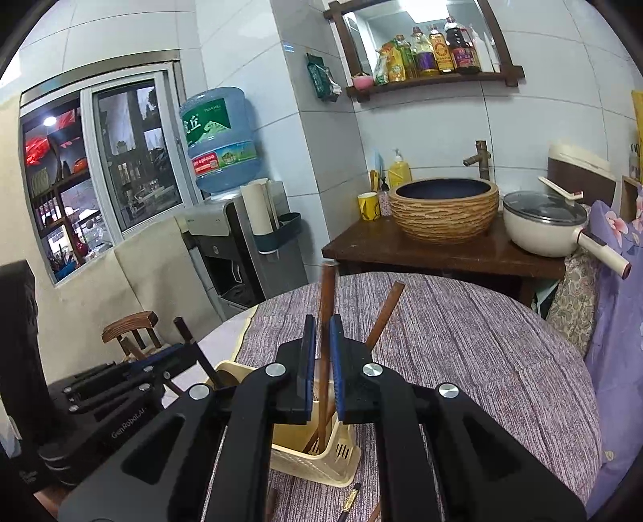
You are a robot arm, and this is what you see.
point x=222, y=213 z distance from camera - 71.2 centimeters
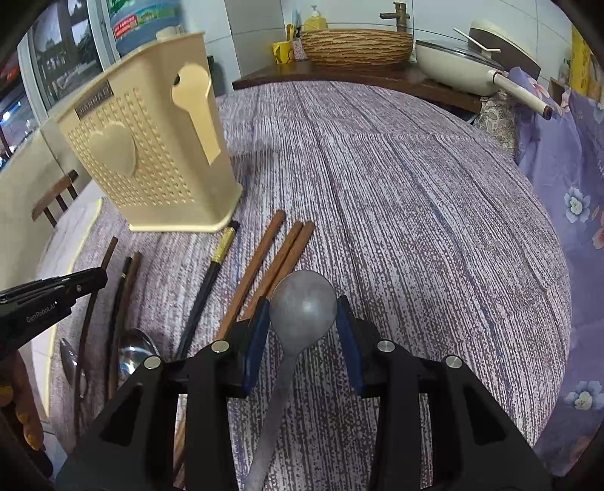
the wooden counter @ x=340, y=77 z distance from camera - 50.9 centimeters
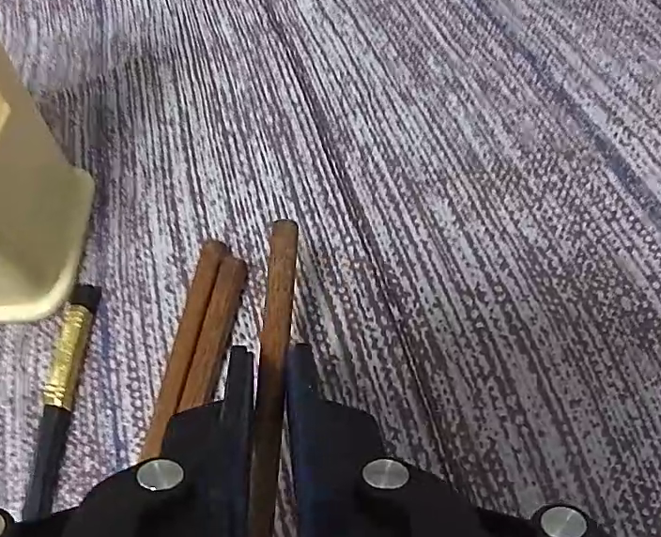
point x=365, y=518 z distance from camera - 7.2 centimeters
